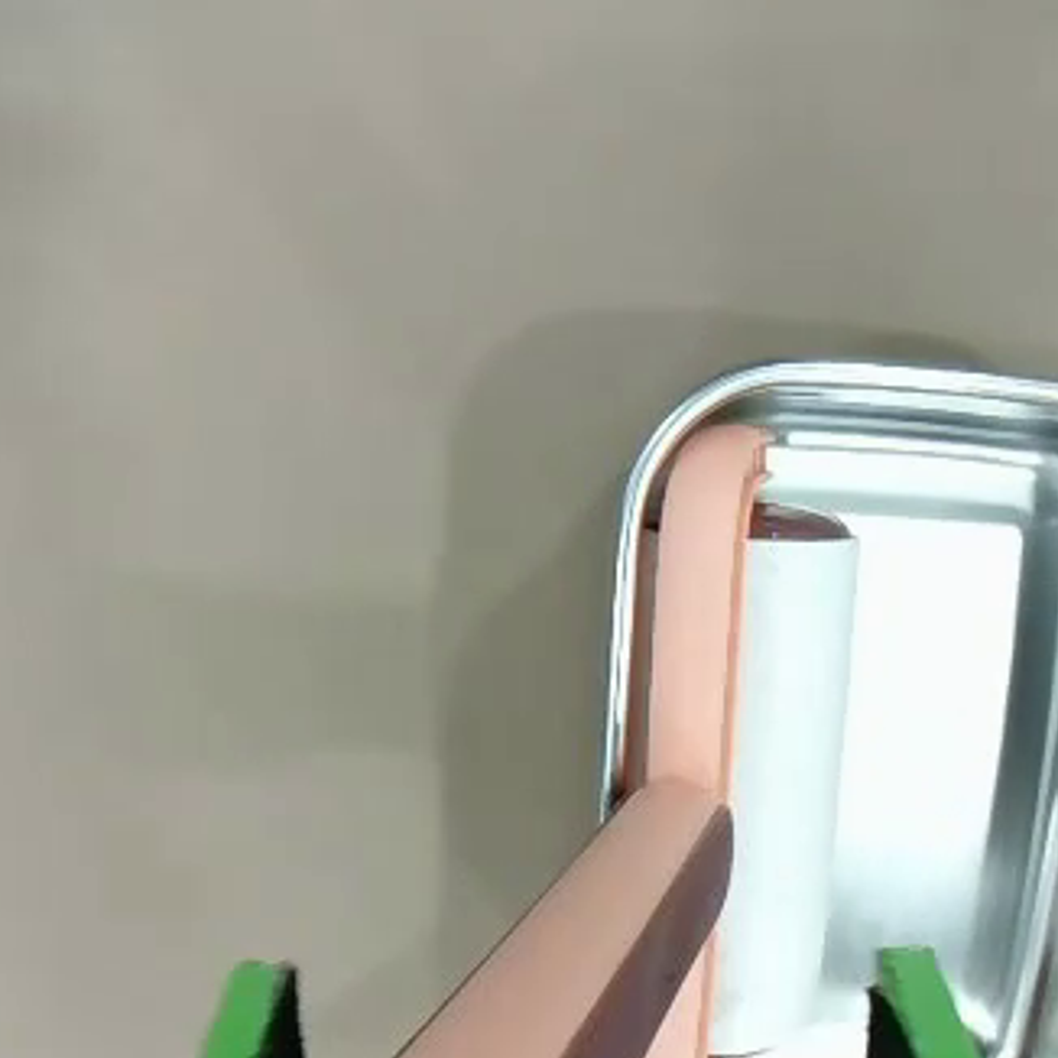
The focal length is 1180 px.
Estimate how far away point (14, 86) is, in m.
0.206
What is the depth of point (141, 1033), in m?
0.254
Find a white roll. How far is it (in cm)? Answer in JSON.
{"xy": [799, 559], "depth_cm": 19.5}
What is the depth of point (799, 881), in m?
0.211
